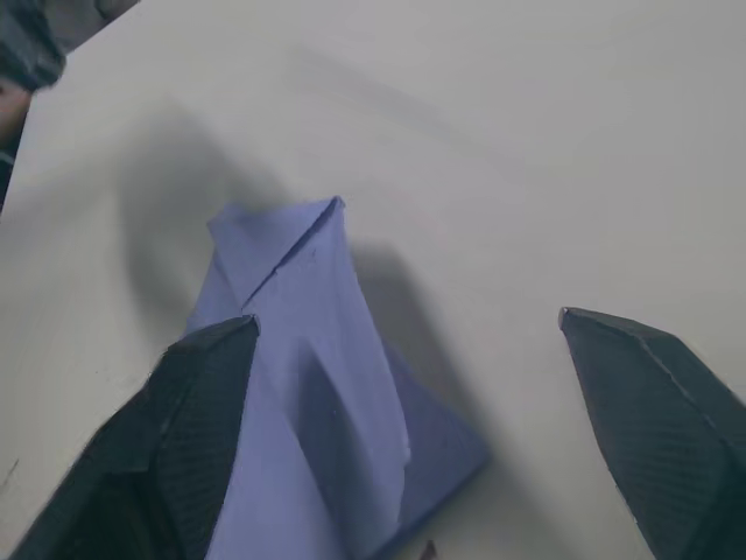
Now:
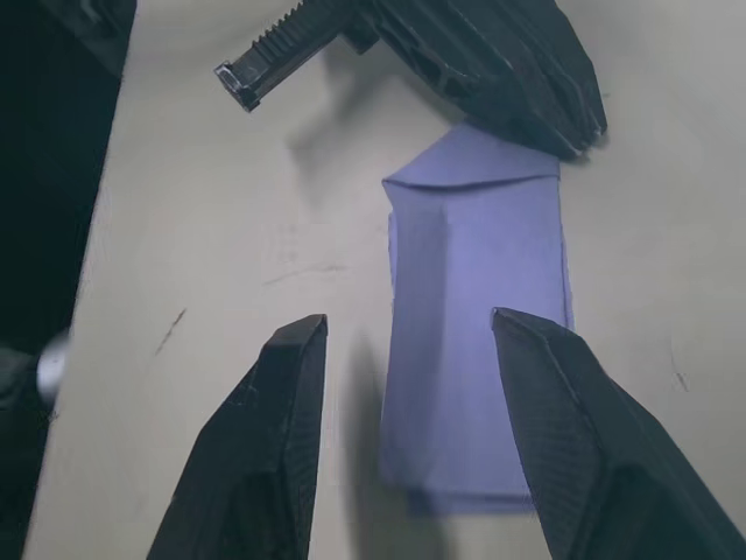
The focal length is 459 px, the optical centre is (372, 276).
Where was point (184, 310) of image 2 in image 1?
[19, 457]
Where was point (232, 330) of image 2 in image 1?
[58, 459]
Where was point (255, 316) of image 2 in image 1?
[78, 440]
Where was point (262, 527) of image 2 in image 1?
on the gripper
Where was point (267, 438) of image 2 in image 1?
on the gripper
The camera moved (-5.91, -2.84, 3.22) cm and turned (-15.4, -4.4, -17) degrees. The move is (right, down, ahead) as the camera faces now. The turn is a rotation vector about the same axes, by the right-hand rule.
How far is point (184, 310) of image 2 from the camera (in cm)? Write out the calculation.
Same point in image 1: (19, 457)
Lens distortion: small
With the camera's turn undone = (19, 457) rotated by (15.4, 4.4, 17) degrees = (67, 227)
Shift in x = 67 - 184 = -117 px
Pixels from centre = 67 - 372 = -305 px
Depth = (focal length * move right - pixels from centre * move ahead) / shift = (459 * (-5.91) - (-305) * 3.22) / (-117) = (-2712.69 - (-982.1)) / (-117) = -1730.59 / (-117) = 14.8 cm
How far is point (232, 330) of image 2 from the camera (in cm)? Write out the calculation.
Same point in image 1: (58, 459)
Lens distortion: small
With the camera's turn undone = (58, 459) rotated by (15.4, 4.4, 17) degrees = (100, 239)
Shift in x = 100 - 232 = -132 px
Pixels from centre = 100 - 372 = -272 px
Depth = (focal length * move right - pixels from centre * move ahead) / shift = (459 * (-5.91) - (-272) * 3.22) / (-132) = (-2712.69 - (-875.84)) / (-132) = -1836.85 / (-132) = 13.9 cm
